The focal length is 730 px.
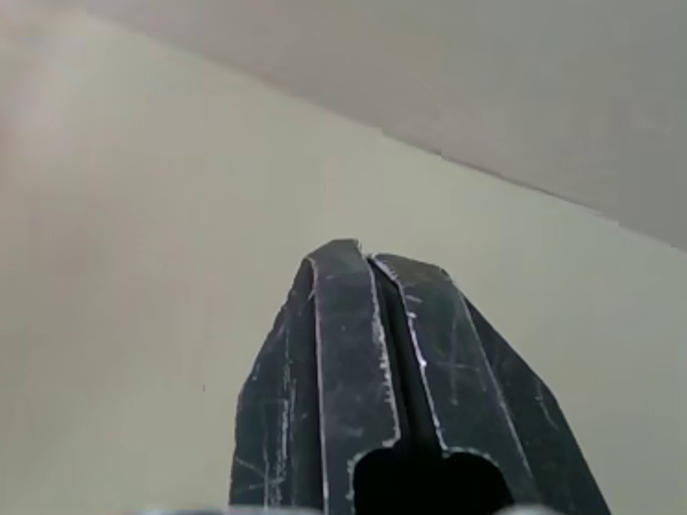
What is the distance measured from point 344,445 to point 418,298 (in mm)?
20

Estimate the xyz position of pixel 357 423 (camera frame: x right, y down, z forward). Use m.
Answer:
(0.001, 0.014, 0.062)

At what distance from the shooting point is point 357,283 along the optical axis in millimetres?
76

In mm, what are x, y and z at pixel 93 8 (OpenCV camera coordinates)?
(-57, -57, 163)

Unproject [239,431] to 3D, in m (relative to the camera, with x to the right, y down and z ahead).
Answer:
(-0.010, 0.016, 0.067)

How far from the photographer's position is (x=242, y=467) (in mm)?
64

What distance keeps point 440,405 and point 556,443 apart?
0.011m

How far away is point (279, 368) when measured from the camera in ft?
0.232

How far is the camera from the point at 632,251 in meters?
0.168

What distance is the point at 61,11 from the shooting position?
16.2 cm

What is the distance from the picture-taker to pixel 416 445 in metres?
0.062

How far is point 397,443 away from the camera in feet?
0.201

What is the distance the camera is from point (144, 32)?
162 mm

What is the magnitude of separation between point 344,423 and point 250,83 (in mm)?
113

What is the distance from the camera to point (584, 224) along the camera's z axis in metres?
0.168
